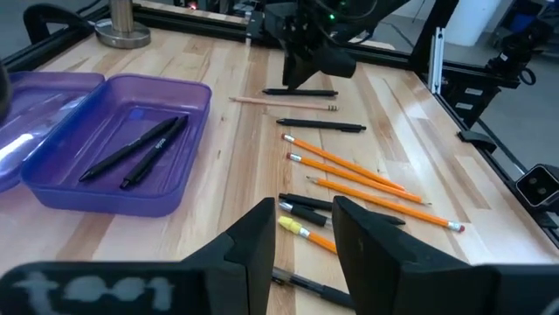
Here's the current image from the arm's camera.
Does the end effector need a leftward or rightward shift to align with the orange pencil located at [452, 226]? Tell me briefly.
Going by the photo, right.
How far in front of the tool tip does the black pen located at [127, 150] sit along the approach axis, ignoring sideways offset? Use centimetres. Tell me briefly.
About 20.7 centimeters, forward only.
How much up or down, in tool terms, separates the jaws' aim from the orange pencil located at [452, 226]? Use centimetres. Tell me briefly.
The orange pencil located at [452, 226] is 12.6 centimeters down.
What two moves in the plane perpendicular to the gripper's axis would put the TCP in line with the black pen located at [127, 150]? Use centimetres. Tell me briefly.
You'd move 18.6 centimeters to the left and 4.2 centimeters down.
